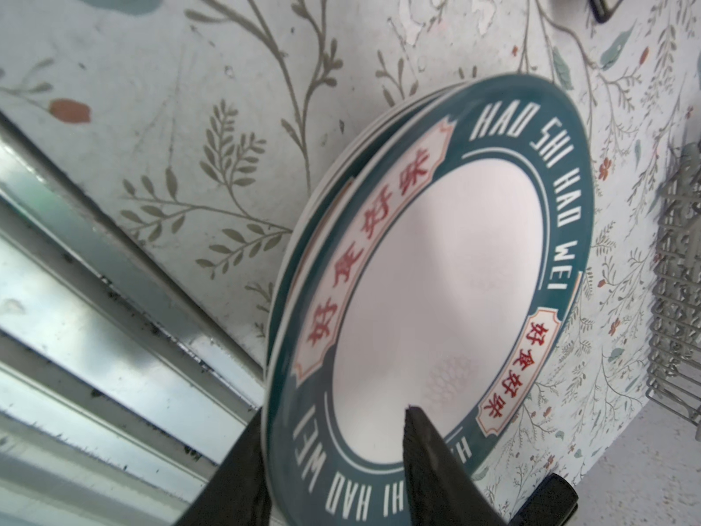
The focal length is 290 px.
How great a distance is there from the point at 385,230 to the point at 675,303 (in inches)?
15.01

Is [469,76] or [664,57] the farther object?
[664,57]

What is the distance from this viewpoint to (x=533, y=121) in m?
0.112

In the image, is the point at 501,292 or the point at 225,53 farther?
the point at 501,292

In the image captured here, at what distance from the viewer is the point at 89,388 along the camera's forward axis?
10.3 cm

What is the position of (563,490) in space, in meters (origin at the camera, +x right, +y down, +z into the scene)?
(0.243, 0.243, 0.350)

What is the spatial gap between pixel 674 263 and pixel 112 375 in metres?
0.436

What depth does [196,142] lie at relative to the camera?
0.304 ft

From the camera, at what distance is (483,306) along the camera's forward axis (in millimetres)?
167

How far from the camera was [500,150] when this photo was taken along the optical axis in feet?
0.384

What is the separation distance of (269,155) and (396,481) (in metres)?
0.150

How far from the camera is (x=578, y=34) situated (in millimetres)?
153

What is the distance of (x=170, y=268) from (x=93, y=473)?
0.269 ft

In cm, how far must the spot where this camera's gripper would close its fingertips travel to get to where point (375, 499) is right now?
6.7

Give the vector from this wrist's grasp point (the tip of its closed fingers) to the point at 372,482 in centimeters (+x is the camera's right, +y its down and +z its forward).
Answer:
(1.4, 4.4, 3.9)

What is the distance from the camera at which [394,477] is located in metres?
0.145

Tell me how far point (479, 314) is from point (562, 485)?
0.328 m

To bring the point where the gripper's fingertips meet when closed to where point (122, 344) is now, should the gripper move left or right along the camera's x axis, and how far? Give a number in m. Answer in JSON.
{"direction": "left", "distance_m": 0.077}

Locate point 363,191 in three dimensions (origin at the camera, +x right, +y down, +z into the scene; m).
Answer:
(0.004, -0.018, 0.081)

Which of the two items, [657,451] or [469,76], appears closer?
[469,76]

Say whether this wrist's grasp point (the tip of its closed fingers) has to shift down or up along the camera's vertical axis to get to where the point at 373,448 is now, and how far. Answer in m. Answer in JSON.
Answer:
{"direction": "down", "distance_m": 0.031}

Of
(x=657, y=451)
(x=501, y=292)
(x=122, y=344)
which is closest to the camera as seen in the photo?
(x=122, y=344)

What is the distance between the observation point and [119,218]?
90 mm

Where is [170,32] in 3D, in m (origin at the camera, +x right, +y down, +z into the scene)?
(-0.052, -0.062, 0.081)

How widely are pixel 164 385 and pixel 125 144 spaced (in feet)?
0.275

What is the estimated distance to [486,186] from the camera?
0.423 ft

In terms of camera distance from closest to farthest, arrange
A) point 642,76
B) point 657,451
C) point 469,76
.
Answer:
point 469,76 < point 642,76 < point 657,451
